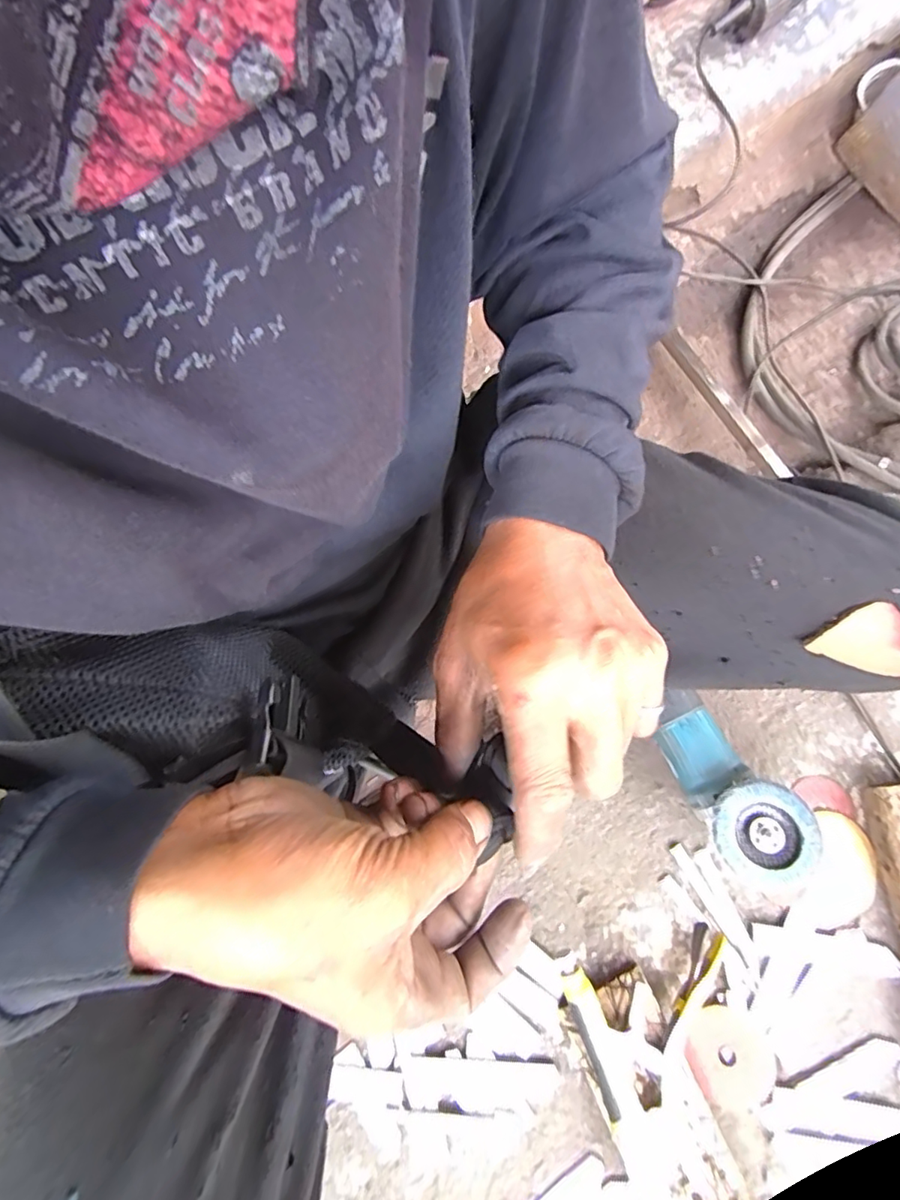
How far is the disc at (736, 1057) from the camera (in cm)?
51.5
